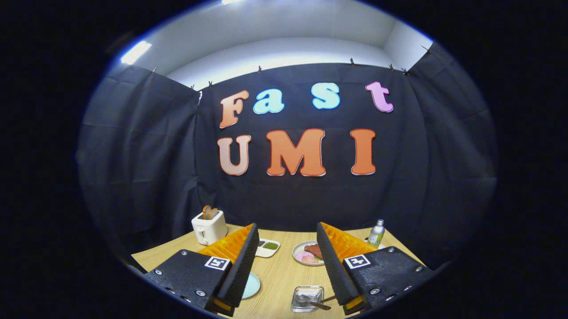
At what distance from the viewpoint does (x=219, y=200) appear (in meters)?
1.07

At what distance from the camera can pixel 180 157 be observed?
965 mm

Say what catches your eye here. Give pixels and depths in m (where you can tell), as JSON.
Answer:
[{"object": "worktop", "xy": [280, 270], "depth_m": 0.425}, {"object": "toaster", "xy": [208, 227], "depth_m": 0.546}, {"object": "bottle", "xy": [377, 232], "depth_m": 0.447}, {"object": "dark-handled utensil", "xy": [317, 304]}]

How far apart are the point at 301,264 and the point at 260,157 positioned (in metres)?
0.77

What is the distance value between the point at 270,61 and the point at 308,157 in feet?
3.61

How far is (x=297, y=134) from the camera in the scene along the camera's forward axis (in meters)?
0.90

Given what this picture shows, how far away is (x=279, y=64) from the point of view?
0.99m

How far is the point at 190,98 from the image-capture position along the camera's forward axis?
3.438 feet

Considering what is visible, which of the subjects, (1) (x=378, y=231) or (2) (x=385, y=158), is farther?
(2) (x=385, y=158)

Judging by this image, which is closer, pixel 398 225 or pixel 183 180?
pixel 398 225

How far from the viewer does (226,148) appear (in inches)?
40.42

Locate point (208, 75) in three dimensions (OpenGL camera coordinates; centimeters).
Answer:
(-91.3, 118.0, -116.6)

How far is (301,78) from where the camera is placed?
895 mm

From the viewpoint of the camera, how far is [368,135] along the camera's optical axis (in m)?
0.80

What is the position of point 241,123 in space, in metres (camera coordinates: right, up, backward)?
(-0.341, 0.357, -0.997)

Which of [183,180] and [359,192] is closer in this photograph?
[359,192]

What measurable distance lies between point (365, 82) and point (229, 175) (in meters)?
1.30

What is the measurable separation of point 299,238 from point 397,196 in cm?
71.2
